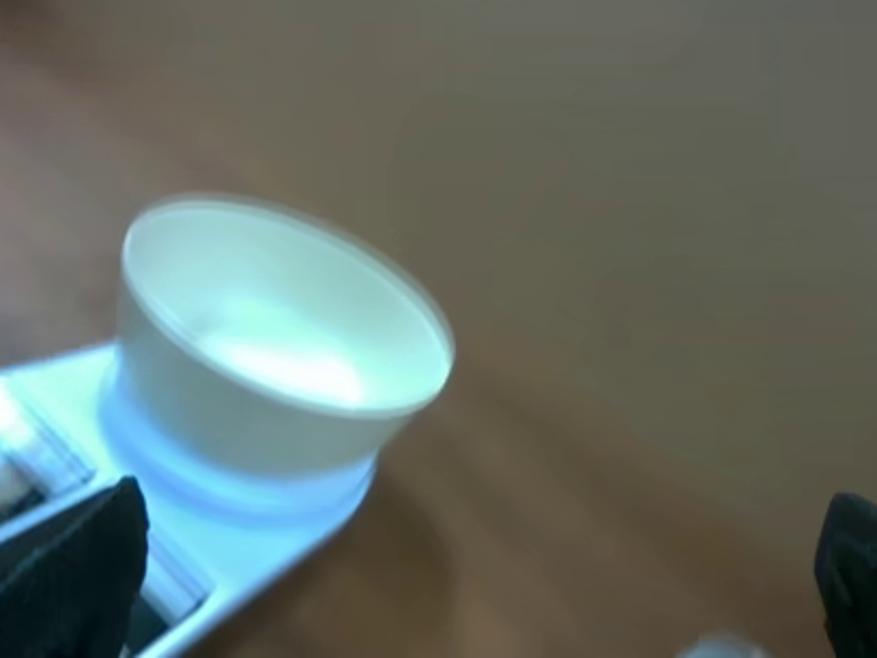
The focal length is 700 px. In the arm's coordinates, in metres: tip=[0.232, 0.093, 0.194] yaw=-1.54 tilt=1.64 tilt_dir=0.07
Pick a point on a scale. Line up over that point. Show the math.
Scale: pixel (246, 439)
Spot straight below the gripper: below the image
Gap right in the image ≈ -0.038 m
Gap up in the image ≈ 0.168 m
Image right, in the arm's axes = (cos(yaw), sin(yaw)) = (cos(-1.54), sin(-1.54)) = (0.031, -1.000)
Image up, in the arm's axes = (-sin(yaw), cos(yaw)) = (1.000, 0.031)
Move = gap right × image right + gap up × image up = -0.038 × (0.031, -1.000) + 0.168 × (1.000, 0.031) = (0.167, 0.043) m
Target = tip + move = (0.232, 0.093) + (0.167, 0.043) = (0.399, 0.136) m
Length of the move = √(0.167² + 0.043²) = 0.172 m
Already lined up (within 0.02 m)? 0.172 ≥ 0.02, so no
